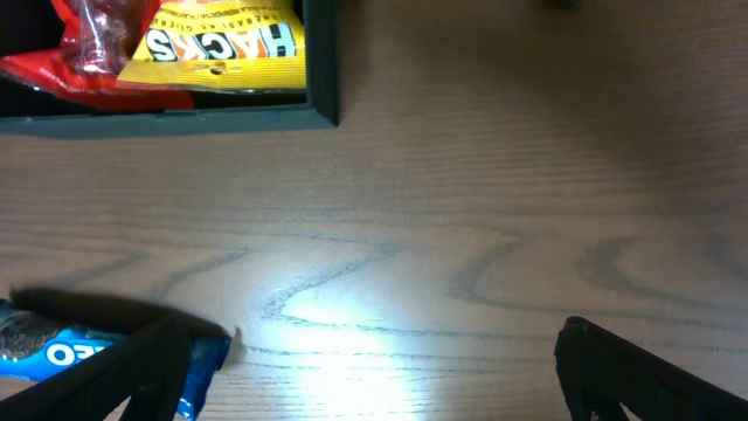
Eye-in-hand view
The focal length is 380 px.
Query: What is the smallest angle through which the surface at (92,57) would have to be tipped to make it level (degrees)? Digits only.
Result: 8
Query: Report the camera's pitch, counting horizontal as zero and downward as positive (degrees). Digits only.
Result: 84
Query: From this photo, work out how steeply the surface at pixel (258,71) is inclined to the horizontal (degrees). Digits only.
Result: 20
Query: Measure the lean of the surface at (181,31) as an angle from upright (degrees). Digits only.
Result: 66
